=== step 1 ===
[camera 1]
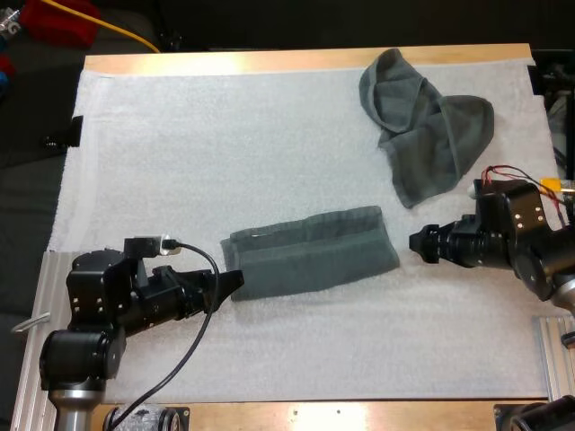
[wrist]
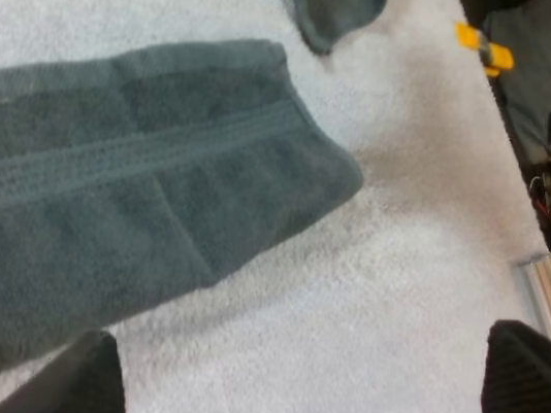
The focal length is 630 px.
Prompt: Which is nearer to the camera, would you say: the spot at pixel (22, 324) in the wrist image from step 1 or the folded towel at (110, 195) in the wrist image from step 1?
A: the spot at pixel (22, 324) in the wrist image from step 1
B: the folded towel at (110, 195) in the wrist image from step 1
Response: A

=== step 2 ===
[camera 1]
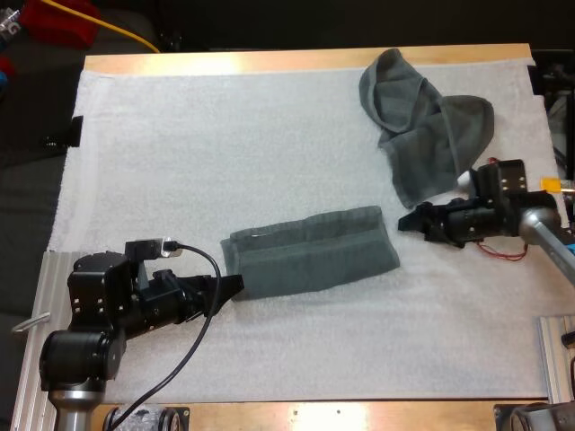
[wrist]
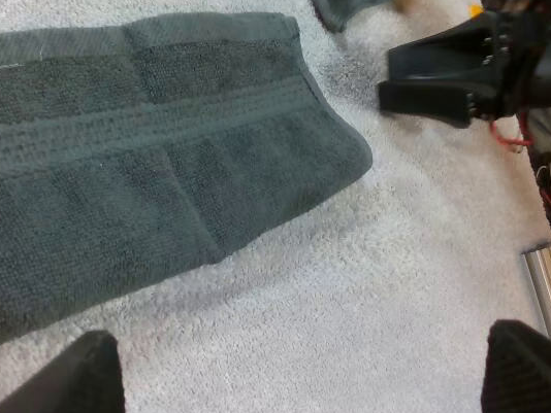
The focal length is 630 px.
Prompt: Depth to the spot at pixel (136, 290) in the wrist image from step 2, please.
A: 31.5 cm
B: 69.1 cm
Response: A

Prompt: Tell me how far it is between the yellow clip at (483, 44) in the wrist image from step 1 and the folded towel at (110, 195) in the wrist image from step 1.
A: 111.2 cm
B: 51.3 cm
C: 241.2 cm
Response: B

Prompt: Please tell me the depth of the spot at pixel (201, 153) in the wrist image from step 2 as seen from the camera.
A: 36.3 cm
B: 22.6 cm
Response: A

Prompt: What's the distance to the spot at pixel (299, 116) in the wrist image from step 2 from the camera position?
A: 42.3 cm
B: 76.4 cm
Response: A

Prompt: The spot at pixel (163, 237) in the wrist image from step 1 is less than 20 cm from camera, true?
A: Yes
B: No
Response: B

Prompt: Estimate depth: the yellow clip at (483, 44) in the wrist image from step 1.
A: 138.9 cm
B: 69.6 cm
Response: B

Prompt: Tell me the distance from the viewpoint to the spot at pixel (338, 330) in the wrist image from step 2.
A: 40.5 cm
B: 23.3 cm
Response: A

